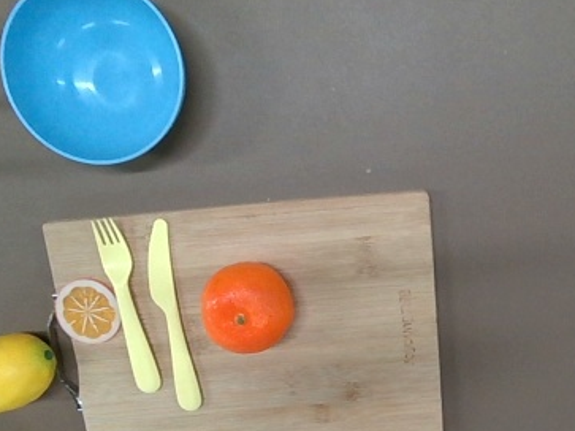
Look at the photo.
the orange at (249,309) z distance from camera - 48.1 centimetres.
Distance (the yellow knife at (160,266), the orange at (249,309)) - 10.5 centimetres.
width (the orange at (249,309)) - 7.3 centimetres.
